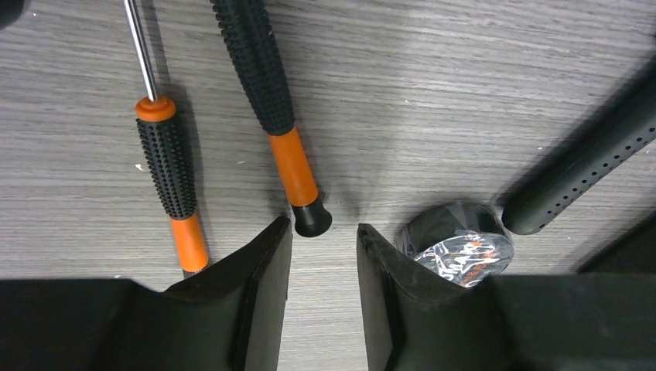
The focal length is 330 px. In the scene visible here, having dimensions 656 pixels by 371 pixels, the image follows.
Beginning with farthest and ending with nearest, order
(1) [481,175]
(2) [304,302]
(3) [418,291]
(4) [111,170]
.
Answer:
(2) [304,302]
(1) [481,175]
(4) [111,170]
(3) [418,291]

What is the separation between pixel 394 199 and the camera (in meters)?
0.149

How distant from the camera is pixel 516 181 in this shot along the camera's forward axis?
15.1 cm

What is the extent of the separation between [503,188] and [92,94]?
0.539 ft

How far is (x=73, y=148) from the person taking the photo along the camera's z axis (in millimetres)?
112

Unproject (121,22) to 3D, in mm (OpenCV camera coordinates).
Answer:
(-56, -44, 89)

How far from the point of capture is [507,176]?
0.485ft

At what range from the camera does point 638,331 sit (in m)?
0.032

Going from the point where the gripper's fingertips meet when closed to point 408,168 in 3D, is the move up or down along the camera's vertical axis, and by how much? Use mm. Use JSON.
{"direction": "up", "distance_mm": 26}

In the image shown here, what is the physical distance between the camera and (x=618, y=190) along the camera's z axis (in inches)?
6.49

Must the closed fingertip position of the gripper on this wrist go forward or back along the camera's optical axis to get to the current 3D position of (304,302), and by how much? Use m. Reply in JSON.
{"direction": "forward", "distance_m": 0.049}

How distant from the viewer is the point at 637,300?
3.4 centimetres

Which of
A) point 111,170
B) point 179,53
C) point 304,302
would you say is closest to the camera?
point 179,53

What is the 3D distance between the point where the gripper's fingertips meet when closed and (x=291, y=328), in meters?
0.106

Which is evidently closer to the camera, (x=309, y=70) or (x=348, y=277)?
(x=309, y=70)

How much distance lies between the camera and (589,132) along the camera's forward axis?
0.447 feet

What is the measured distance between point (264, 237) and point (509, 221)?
0.111 m

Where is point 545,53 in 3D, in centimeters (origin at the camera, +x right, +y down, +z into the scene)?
(7.3, -4.4, 11.1)

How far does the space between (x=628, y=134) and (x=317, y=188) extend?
117mm

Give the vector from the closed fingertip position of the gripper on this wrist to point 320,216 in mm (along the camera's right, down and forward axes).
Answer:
(0, -6, -15)

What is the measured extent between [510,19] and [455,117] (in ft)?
0.115

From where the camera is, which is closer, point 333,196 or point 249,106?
point 249,106

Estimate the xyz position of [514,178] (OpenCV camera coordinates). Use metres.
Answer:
(0.084, -0.004, 0.149)

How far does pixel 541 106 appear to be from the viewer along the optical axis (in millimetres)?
125

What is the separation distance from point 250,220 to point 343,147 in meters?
0.054

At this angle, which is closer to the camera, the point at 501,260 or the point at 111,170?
the point at 111,170

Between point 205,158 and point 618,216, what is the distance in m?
0.213
